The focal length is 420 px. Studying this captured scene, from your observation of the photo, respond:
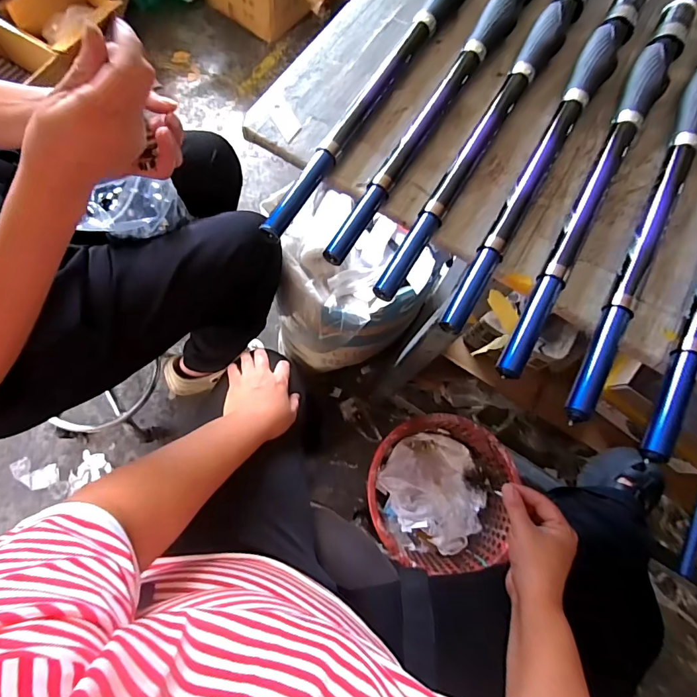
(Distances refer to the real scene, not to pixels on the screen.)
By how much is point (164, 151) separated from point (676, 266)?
44.1 cm

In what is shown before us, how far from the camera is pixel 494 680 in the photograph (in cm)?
42.4

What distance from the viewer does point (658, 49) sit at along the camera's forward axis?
15.23 inches

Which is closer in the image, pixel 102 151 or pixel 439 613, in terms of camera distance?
pixel 102 151

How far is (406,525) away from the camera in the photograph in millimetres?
858

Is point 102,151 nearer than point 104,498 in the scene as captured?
Yes

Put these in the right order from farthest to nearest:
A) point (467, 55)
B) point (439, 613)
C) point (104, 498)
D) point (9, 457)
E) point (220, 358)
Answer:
point (9, 457), point (220, 358), point (439, 613), point (467, 55), point (104, 498)

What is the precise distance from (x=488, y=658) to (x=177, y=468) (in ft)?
1.132

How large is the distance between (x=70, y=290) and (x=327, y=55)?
0.367 meters

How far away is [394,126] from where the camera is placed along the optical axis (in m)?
0.360

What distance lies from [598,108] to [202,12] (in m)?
1.585

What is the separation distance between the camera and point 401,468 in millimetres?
900

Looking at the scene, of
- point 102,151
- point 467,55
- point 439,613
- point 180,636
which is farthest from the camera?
point 439,613

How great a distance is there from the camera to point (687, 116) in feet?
1.232

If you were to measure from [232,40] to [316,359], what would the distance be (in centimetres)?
117.6

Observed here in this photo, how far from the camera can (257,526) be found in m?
0.451

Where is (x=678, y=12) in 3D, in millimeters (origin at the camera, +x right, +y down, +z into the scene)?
(306, -318, 410)

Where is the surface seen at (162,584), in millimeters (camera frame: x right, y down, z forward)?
(-164, 203, 368)

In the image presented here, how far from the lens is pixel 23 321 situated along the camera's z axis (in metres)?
0.337

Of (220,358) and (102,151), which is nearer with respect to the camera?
(102,151)

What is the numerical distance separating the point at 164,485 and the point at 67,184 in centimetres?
25.8

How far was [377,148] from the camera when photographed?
35.1 cm

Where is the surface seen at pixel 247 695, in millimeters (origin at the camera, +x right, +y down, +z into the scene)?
(-48, 156, 199)
